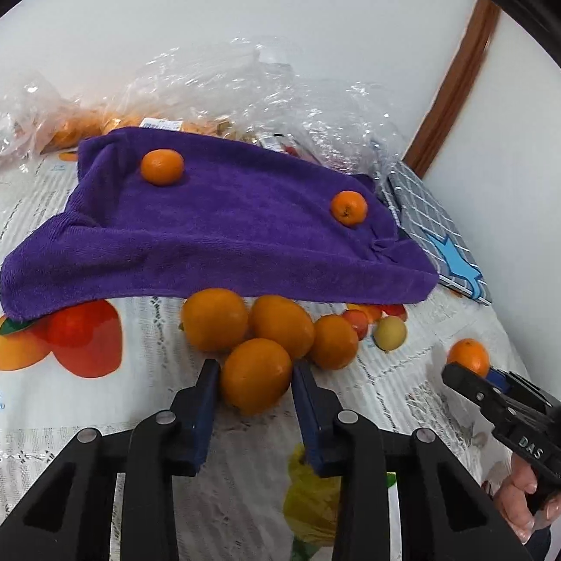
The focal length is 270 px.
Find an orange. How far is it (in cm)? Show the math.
Pixel: (256, 373)
Endpoints: (231, 405), (279, 345)
Size in the image = √((279 - 231)² + (405 - 345)²) = 77 px
Actual size ≈ 3.3 cm
Depth = focal length · actual size / size in the image = 270 · 3.3 / 77 = 11.6 cm
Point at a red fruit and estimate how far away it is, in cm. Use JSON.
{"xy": [357, 318], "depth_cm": 16.8}
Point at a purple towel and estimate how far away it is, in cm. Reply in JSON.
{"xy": [246, 222], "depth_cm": 22.0}
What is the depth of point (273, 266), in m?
0.16
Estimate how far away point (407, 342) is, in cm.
20.2
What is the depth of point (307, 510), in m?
0.09
